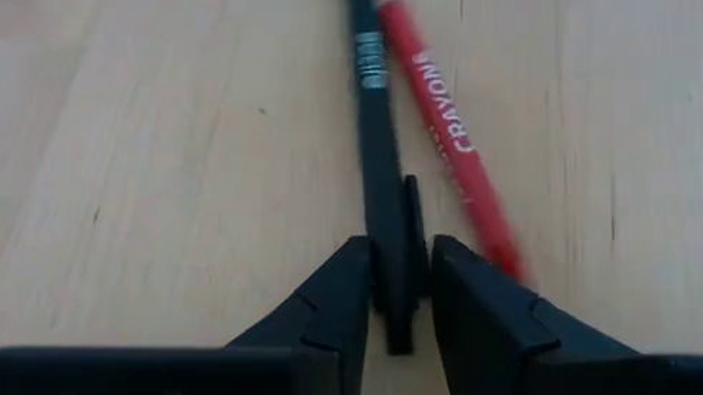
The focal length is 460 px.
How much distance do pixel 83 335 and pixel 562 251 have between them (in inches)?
4.18

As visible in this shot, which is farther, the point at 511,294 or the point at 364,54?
the point at 364,54

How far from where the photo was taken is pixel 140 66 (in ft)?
0.40

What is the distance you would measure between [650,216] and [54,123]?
5.76 inches

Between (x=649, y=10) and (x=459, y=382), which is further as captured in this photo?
(x=649, y=10)

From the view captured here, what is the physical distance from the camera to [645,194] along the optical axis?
10.2 centimetres

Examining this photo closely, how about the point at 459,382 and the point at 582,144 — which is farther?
the point at 582,144

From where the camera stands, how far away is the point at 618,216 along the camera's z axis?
10.1cm

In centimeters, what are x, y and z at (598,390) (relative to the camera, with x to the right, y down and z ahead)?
(2.3, 1.8, 4.2)

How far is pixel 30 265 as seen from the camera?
0.11 m

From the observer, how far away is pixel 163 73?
0.12 meters

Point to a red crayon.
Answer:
(448,134)

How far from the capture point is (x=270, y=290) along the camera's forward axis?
102 millimetres

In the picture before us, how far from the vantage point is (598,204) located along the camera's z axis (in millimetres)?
102

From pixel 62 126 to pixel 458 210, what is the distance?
0.335ft

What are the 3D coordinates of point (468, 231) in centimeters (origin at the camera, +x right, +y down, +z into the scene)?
(2.6, 0.8, 10.3)

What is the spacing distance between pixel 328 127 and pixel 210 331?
0.05 metres

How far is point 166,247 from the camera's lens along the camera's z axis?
10.7 centimetres

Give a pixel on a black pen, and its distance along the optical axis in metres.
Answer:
(377, 163), 0.104 metres
